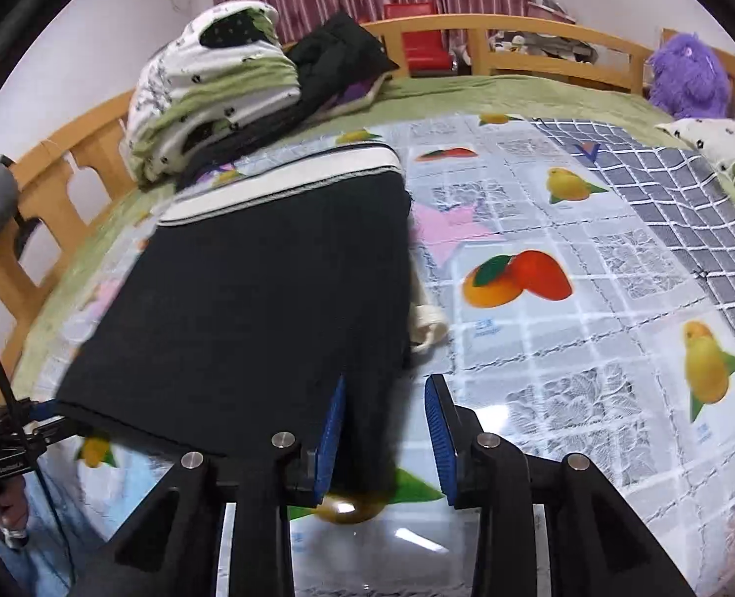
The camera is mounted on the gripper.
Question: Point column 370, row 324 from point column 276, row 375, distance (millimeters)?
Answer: Estimated: 54 millimeters.

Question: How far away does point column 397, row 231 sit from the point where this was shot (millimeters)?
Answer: Close to 179 millimeters.

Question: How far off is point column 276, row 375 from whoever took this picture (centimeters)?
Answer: Point column 276, row 375 sits about 14.4 centimeters away.

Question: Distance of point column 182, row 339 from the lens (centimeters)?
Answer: 17.9 centimeters or so.

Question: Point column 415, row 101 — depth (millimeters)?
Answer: About 643 millimeters.

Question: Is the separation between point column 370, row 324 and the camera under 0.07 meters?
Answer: nope

